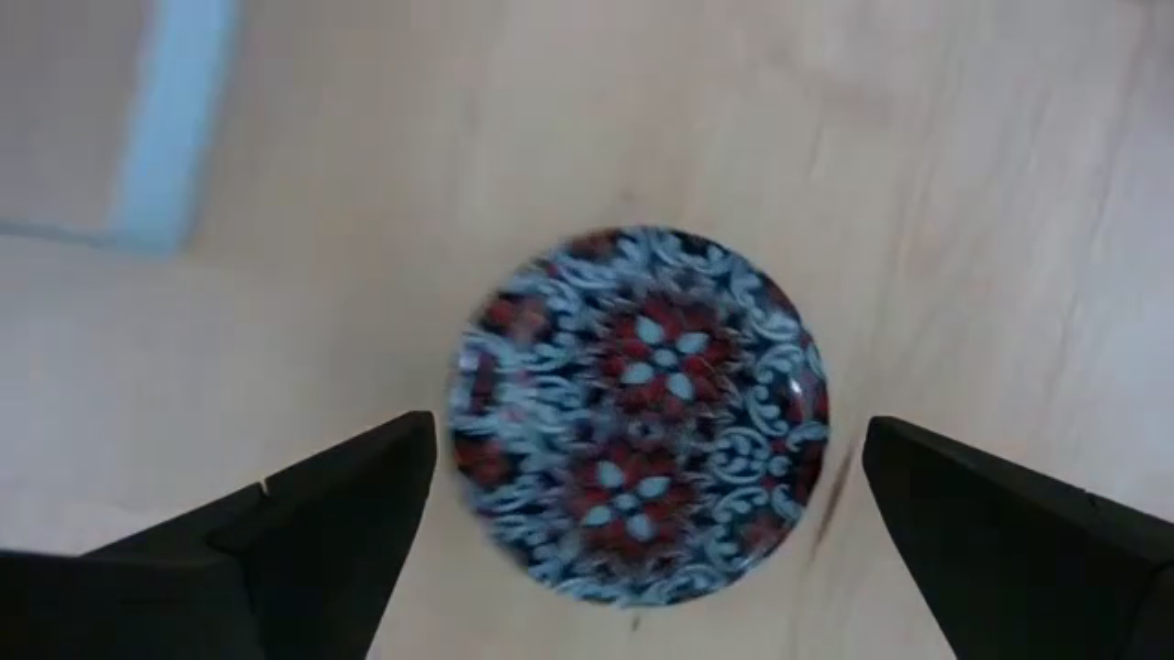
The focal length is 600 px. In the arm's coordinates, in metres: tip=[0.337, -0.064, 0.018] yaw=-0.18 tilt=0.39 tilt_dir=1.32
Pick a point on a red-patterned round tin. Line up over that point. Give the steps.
Red-patterned round tin: at (635, 413)
Going straight down, the gripper lands at: (647, 439)
Gap right in the picture ≈ -0.003 m
Gap up in the picture ≈ 0.007 m
Picture right, in the arm's axes = (cos(yaw), sin(yaw)) = (cos(-0.18), sin(-0.18)) = (0.984, -0.179)
Picture up, in the arm's axes = (-sin(yaw), cos(yaw)) = (0.179, 0.984)
Move = gap right * picture right + gap up * picture up = -0.003 * (0.984, -0.179) + 0.007 * (0.179, 0.984) = (-0.002, 0.007) m
New position = tip + move = (0.337, -0.064) + (-0.002, 0.007) = (0.335, -0.057) m
Length of the move = sqrt((-0.002)^2 + 0.007^2) = 0.007 m
Lined up before moving (within 0.02 m)? 0.007 < 0.02, so yes
